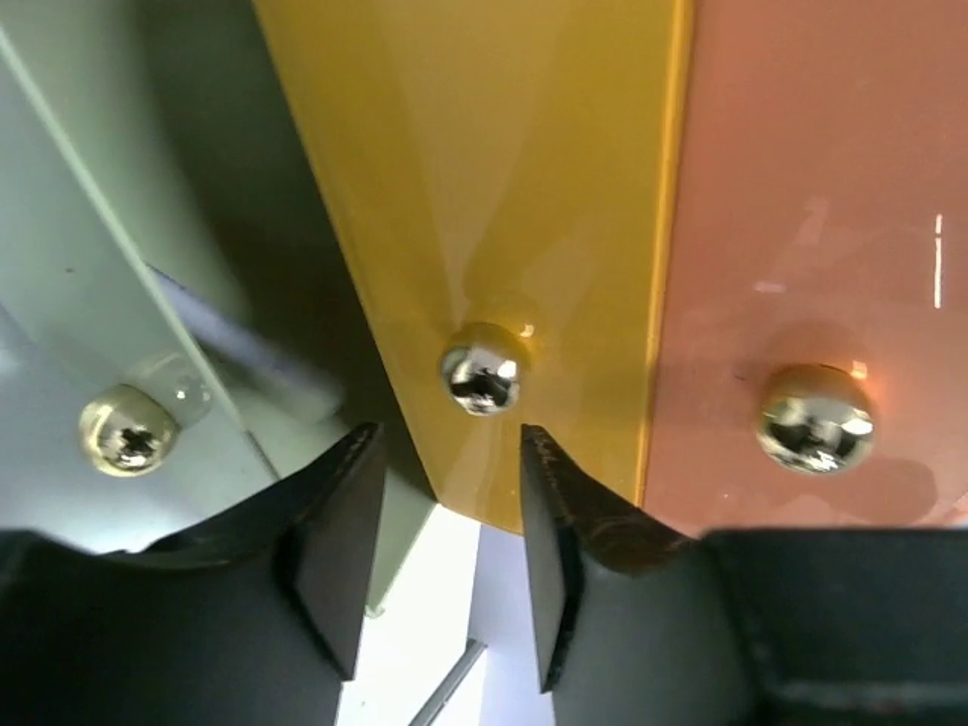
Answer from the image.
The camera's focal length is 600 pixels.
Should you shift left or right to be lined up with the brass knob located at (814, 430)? Pretty sure it's right.
